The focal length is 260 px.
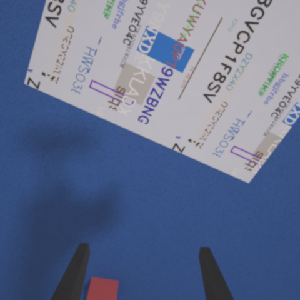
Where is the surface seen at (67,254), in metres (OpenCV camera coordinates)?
(-0.127, 0.160, 0.396)

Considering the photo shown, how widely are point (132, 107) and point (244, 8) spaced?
148 millimetres

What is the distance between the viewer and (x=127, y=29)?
265mm

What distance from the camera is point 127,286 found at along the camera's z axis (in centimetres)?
42.6

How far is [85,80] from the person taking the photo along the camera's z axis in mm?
286

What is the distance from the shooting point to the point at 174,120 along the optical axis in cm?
30.6

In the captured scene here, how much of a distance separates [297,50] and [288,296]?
1.238 ft

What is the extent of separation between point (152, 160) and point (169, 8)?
0.554 ft

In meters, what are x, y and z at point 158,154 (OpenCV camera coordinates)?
(0.010, 0.006, 0.325)

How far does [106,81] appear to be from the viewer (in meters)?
0.287

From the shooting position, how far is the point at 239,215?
36.4 centimetres

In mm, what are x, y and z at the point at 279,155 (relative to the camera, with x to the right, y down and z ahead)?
(157, 6, 326)

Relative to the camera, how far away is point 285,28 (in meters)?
0.267

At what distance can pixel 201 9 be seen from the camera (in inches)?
10.19

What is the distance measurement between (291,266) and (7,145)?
1.439 ft

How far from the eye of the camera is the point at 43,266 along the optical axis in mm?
408

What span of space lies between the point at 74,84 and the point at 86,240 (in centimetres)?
23.0
